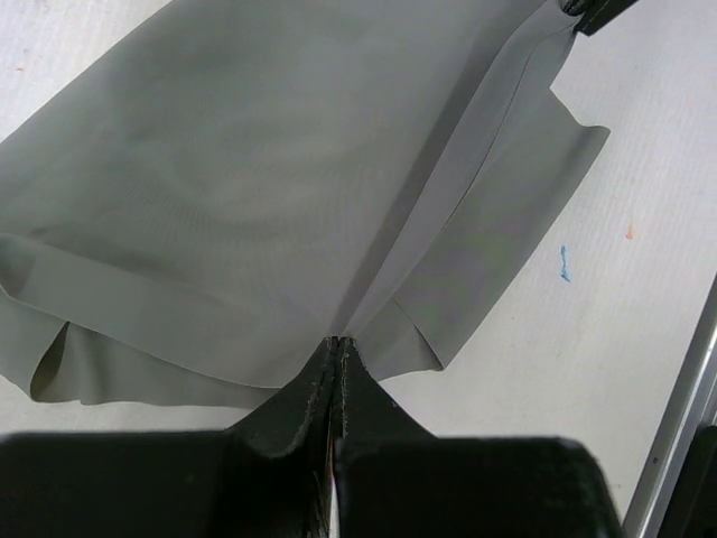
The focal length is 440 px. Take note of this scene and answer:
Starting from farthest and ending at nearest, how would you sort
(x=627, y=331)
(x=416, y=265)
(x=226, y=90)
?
(x=627, y=331) > (x=416, y=265) > (x=226, y=90)

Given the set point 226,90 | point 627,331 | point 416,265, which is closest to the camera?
point 226,90

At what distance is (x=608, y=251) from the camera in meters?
0.198

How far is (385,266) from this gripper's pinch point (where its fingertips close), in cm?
4.3

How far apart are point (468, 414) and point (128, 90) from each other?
18.4cm

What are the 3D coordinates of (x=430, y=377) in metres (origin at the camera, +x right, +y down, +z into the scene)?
(0.028, 0.044, 0.186)

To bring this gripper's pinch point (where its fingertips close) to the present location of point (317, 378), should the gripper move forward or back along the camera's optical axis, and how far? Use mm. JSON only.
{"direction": "back", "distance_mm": 44}

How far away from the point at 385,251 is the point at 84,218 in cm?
11.2

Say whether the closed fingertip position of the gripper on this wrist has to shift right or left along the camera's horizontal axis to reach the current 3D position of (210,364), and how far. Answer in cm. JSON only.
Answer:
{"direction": "left", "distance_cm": 5.2}

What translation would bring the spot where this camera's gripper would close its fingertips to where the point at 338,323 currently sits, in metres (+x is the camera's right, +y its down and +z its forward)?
(-0.003, -0.004, 0.028)

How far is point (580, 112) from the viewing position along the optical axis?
0.190 m

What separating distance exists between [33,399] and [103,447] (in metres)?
0.159

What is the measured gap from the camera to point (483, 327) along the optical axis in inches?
7.43

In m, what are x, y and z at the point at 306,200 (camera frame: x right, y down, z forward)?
(-0.023, -0.028, 0.171)

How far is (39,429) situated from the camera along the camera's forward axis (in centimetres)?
15.7

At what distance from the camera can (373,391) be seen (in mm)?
96

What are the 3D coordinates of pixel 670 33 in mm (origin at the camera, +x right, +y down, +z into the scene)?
(138, -108, 196)

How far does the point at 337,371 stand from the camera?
10.9cm

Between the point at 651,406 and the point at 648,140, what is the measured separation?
0.127m

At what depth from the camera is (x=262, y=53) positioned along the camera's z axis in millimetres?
160

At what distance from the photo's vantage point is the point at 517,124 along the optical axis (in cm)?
18.8

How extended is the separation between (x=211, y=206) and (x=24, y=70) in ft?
0.245

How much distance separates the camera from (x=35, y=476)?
31 millimetres

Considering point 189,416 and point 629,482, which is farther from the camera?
point 629,482

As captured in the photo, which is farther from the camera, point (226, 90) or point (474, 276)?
point (474, 276)

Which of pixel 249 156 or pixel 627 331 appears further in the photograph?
pixel 627 331

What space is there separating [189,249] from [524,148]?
146mm
